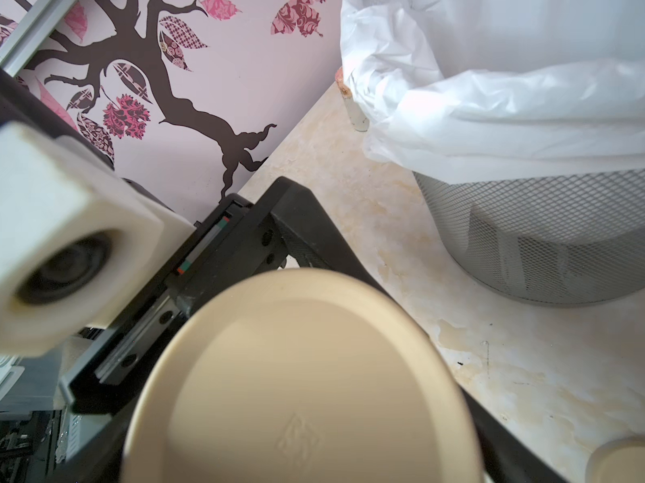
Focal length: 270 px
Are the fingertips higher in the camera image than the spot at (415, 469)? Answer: Yes.
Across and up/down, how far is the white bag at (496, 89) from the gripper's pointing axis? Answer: In the gripper frame, pointing the fingers straight at the white bag at (496, 89) calls for a shift of 0.070 m to the right and 0.087 m up.
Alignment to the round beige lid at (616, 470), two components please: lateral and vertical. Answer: Shift it 0.240 m to the right and 0.158 m down.
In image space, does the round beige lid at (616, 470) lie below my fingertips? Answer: Yes.
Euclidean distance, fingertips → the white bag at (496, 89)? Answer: Distance is 0.122 m.
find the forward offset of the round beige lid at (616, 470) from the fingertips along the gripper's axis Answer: Looks like 0.050 m.
